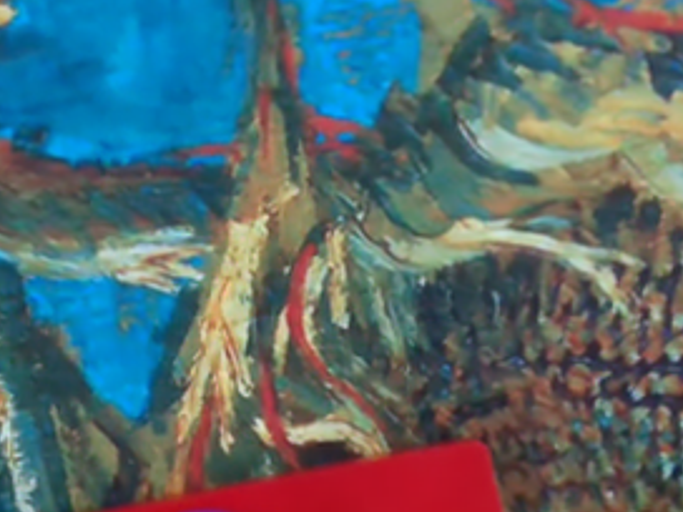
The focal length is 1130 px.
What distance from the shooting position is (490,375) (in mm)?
343

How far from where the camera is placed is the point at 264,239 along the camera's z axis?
339 mm

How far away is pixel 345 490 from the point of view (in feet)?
1.083

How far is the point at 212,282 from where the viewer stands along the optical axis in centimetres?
33.6

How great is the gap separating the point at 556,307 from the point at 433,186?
0.051 metres

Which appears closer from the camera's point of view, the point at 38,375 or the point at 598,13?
the point at 38,375

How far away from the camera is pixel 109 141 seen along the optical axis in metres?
0.336

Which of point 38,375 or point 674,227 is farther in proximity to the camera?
point 674,227

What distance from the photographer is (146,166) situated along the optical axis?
0.336 metres

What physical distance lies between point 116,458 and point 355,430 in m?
0.072

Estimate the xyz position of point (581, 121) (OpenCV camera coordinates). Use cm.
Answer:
(7.0, -3.9, 35.1)

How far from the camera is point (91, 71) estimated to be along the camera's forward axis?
336 mm

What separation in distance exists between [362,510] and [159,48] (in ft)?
0.490

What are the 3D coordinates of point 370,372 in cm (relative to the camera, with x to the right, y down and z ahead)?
(0.9, 3.5, 34.0)

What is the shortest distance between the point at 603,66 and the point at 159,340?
154 millimetres

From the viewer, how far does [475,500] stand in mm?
334

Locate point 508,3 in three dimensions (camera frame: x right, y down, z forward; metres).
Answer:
(0.049, -0.075, 0.351)

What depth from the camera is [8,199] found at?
332 mm

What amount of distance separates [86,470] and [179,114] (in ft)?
0.362

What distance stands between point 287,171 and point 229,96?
0.028 meters
